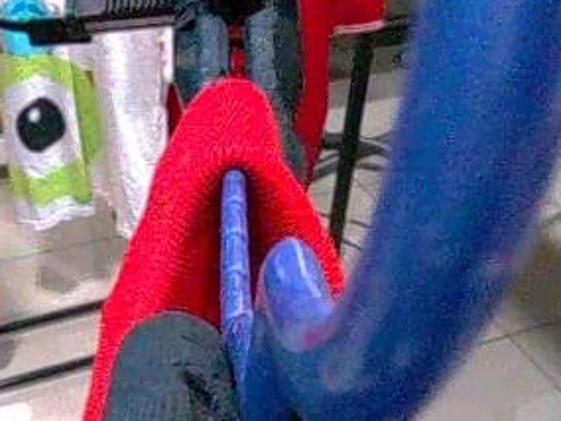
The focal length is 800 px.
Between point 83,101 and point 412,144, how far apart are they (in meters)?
1.165

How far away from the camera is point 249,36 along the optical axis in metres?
0.238

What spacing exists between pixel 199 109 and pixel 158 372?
7.7cm

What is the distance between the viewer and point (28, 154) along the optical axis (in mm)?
1172

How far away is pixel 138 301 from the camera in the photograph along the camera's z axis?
119mm

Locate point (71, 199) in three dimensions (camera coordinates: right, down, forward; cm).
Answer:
(-33.3, -1.7, 122.7)

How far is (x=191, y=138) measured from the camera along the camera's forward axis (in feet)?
0.424

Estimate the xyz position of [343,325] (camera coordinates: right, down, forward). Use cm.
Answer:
(0.4, 0.8, 5.4)

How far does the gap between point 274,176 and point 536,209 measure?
0.078m

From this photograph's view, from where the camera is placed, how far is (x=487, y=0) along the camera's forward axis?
4.4 cm

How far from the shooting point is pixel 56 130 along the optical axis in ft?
3.803

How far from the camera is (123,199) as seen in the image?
120.3 cm

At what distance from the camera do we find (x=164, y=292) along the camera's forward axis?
0.384ft
